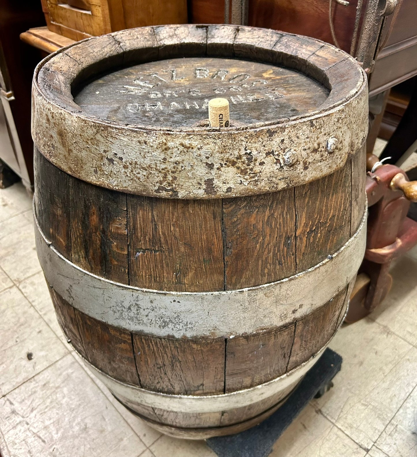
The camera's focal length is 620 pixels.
what is distance of the wooden cork @ (x=218, y=112) to the camera
(in cm) No need to be exact. Tell me briefly.
Estimated at 75 centimeters.
Would a 1 centimeter slot accommodate the wooden cork @ (x=218, y=112) widthwise?
no
